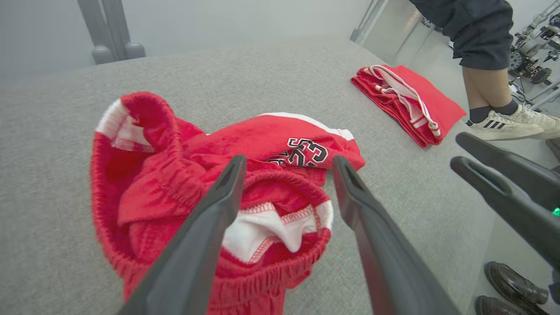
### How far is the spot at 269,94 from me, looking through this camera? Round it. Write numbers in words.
twenty-nine centimetres

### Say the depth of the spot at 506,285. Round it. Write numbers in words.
fifty-seven centimetres

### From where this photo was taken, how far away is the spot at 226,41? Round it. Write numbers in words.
sixty-five centimetres

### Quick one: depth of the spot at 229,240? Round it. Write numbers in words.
twelve centimetres

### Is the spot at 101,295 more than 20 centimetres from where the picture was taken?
no

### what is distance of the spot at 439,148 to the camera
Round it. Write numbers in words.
thirty-four centimetres

